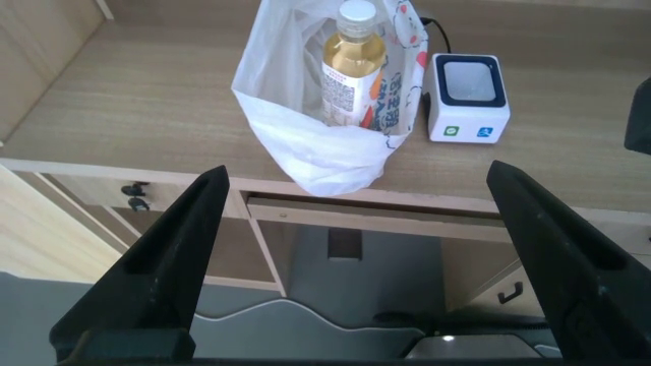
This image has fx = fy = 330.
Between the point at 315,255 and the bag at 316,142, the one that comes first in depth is the bag at 316,142.
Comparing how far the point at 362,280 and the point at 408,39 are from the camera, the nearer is the point at 408,39.
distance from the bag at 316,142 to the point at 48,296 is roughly 118cm
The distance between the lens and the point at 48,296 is 105cm.
